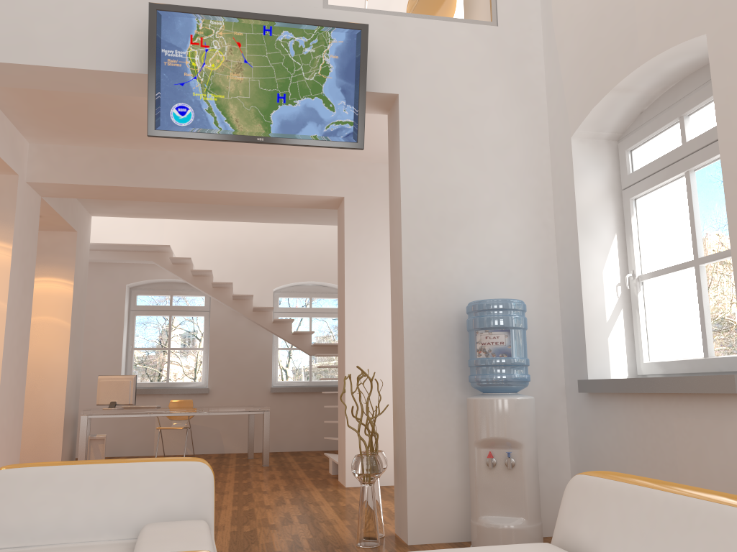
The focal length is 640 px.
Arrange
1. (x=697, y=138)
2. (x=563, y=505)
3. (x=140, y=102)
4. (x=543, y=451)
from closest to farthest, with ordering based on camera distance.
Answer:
1. (x=563, y=505)
2. (x=697, y=138)
3. (x=543, y=451)
4. (x=140, y=102)

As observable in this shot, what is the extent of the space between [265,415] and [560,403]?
480 cm

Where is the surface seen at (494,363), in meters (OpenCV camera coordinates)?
(0.75, 0.52, 3.82)

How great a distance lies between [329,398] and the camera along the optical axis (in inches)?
407

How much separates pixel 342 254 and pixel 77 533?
462 cm

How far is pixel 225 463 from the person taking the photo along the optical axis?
337 inches

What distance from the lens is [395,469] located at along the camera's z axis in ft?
14.1

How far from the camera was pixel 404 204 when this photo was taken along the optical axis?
14.2 feet

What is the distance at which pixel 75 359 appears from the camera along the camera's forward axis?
8234 millimetres

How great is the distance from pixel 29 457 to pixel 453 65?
669cm

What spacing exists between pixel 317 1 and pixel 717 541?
407 centimetres

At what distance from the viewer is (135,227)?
10.2 metres

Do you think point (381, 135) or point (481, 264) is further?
point (381, 135)

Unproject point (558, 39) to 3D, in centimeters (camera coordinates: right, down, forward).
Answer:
(135, -168, 453)

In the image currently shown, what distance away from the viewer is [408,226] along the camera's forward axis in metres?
4.31

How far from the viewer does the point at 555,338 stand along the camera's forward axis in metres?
4.37

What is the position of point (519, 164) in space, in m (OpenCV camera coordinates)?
(1.08, -0.80, 4.56)

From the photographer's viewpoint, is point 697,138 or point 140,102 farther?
point 140,102

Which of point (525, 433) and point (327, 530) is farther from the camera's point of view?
point (327, 530)

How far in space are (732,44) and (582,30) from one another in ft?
4.75

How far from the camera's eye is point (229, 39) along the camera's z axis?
406 centimetres

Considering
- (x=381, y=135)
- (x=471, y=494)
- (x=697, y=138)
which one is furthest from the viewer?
(x=381, y=135)

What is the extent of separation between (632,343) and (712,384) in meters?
1.28
